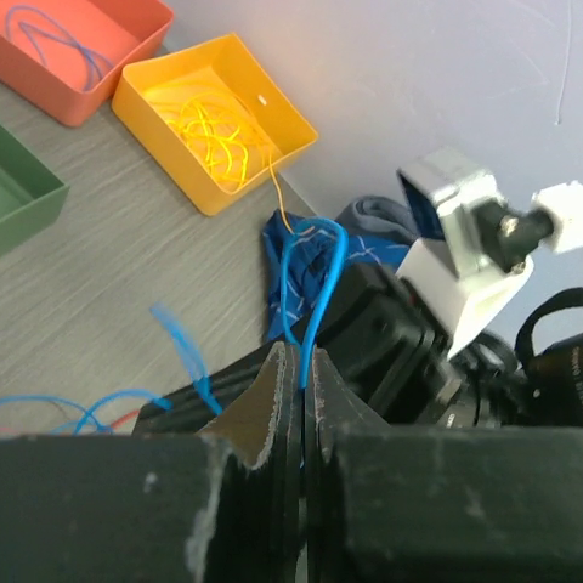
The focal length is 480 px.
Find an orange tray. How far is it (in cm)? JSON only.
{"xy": [122, 29], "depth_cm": 61.0}
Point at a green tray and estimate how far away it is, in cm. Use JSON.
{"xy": [20, 194], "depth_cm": 45.7}
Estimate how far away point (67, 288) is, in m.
0.452
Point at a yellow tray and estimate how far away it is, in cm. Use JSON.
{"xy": [221, 63], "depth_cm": 66.6}
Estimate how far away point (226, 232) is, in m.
0.588
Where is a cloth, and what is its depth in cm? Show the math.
Pixel: (371, 215)
Edges: (376, 235), (382, 197)
Size in the image = sqrt((382 - 376)^2 + (235 - 197)^2) = 38 px
True size ≈ 4.8 cm
Depth = focal length * true size / size in the image = 480 * 4.8 / 38 = 60.6 cm
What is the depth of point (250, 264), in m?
0.591
